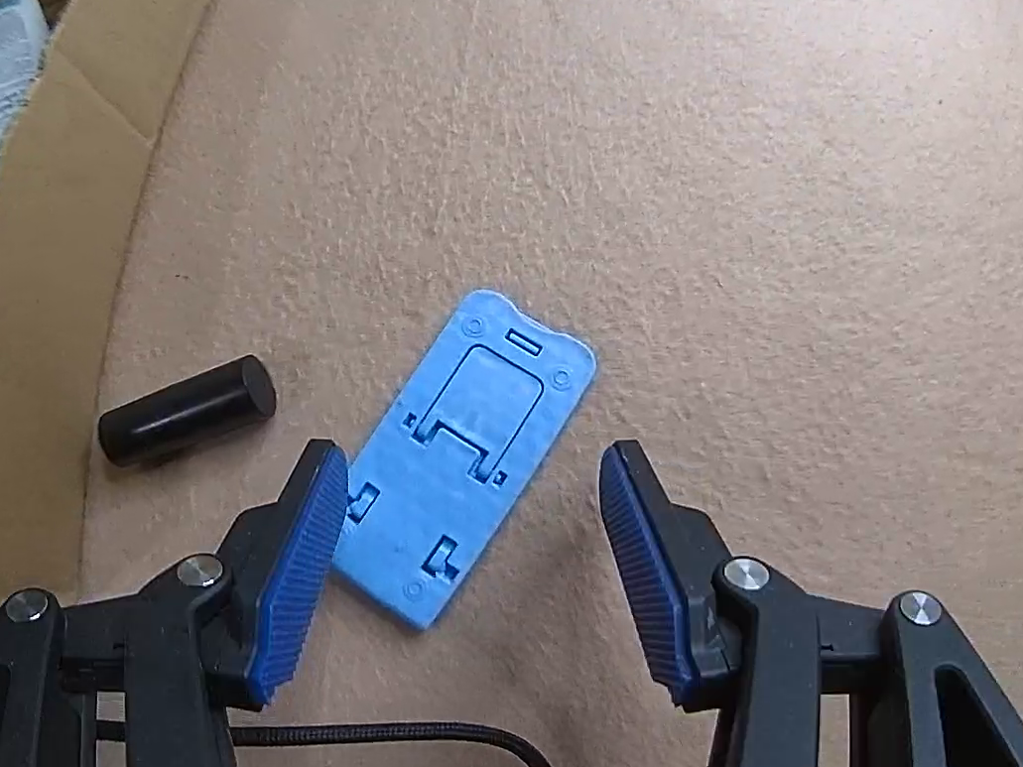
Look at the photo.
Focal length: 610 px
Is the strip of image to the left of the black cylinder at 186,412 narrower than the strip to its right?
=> Yes
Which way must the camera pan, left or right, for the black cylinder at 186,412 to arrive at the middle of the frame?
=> Left
